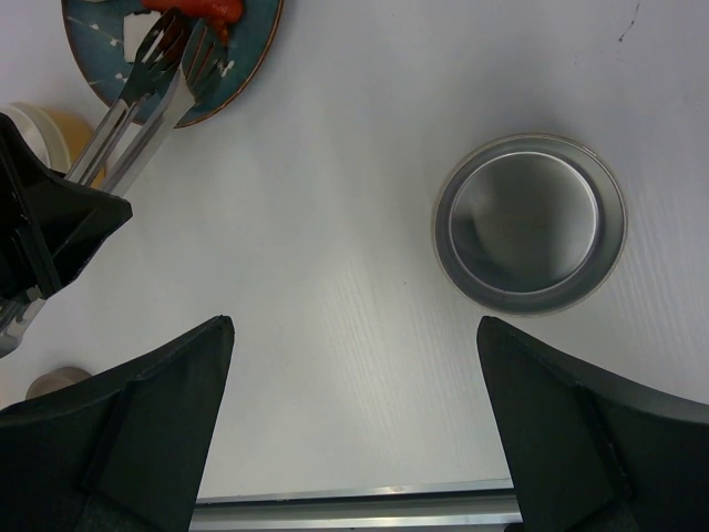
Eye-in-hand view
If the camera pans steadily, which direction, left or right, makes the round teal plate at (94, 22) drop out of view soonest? right
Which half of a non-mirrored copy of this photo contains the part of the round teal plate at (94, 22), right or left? left
